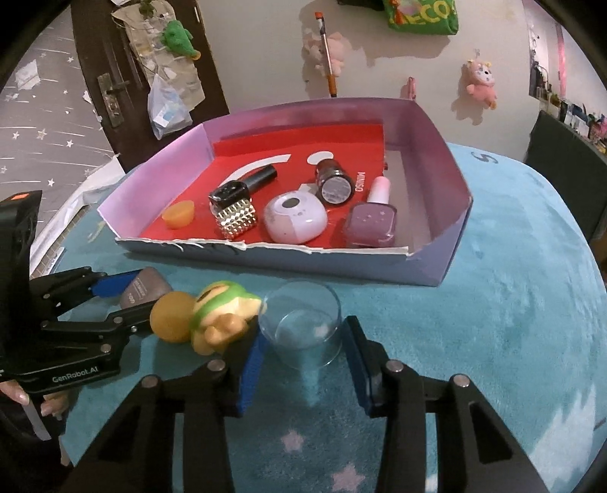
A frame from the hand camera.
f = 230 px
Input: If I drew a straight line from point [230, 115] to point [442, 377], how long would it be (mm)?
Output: 376 mm.
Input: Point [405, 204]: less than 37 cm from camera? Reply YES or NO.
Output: YES.
